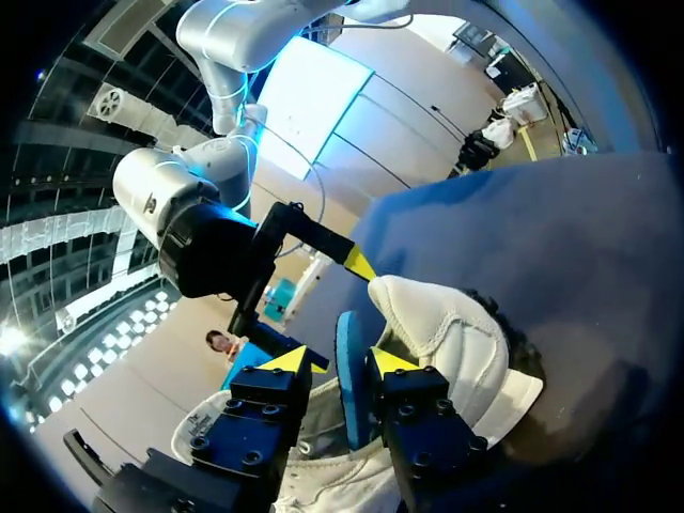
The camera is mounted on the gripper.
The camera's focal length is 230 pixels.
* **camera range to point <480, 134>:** 1.58 m.
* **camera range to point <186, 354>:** 1.85 m.
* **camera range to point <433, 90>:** 1.67 m.
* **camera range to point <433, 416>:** 0.06 m.
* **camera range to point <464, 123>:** 1.78 m.
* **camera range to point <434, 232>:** 0.34 m.
